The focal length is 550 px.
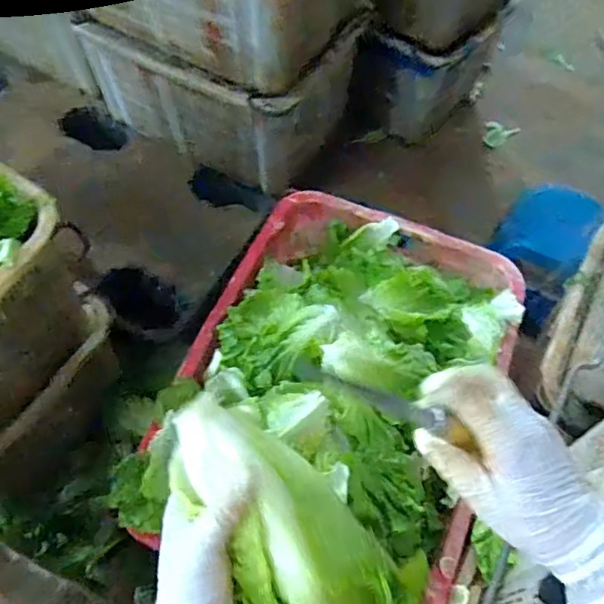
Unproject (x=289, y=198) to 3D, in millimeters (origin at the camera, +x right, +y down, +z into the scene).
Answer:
(-23, -191, 1025)

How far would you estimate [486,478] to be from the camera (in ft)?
1.099

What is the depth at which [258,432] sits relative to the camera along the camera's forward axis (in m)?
0.364

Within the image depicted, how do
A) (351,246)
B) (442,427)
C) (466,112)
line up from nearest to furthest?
(442,427) → (351,246) → (466,112)

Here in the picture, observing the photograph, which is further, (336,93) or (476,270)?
(336,93)

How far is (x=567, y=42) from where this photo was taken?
7.083 feet

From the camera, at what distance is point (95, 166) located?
157.7 centimetres

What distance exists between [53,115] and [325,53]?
2.736 ft

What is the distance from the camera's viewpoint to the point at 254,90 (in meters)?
1.163

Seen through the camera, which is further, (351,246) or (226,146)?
(226,146)

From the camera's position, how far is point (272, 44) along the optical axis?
1.155 meters

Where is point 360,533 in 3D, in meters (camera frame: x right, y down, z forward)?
(0.038, 0.151, 0.357)

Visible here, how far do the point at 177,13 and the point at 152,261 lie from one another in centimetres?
56.5

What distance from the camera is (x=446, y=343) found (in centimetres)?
92.7

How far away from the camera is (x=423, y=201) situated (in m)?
1.880

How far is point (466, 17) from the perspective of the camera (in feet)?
4.703

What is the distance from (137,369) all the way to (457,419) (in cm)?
108.9

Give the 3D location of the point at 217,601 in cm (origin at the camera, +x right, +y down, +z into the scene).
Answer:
(-5.0, 17.8, 32.6)

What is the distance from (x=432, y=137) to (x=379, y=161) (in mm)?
189

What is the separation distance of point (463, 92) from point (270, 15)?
0.925 m

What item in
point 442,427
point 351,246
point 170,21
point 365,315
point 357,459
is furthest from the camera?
point 170,21

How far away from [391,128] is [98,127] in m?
0.930

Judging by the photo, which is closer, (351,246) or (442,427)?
(442,427)
